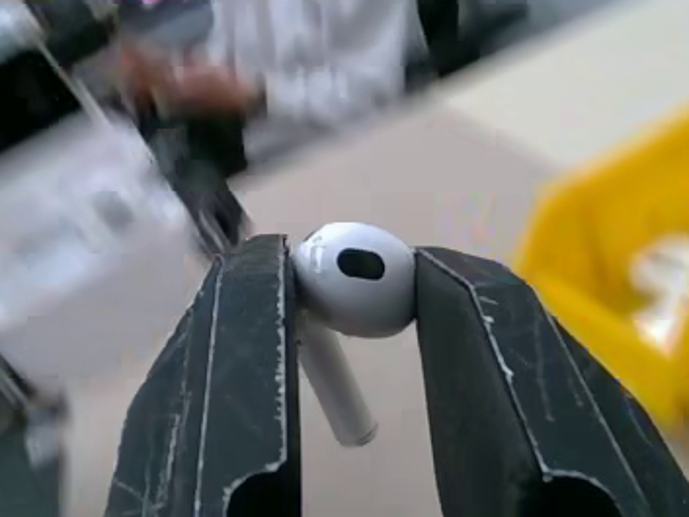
The seated person at [287, 6] closer than 90 centimetres to the lens?
Answer: no
How far back from the lens is the surface at [334, 24] in cm? Digits only.
Answer: 115.3
how far is it the surface at [596, 469] to the seated person at [287, 6]
Report lengths in cm. Digits only.
Answer: 117.0
Is the surface at [377, 309] or the surface at [127, 266] the nearer one?
Answer: surface at [377, 309]
For this image, is the surface at [533, 363] less than 3.7 centimetres away from the camera?
Answer: no
Is it the case that the surface at [648, 145] lies farther from the camera than the surface at [346, 287]?
Answer: yes
the surface at [596, 469] further than 3 centimetres from cam
Answer: yes
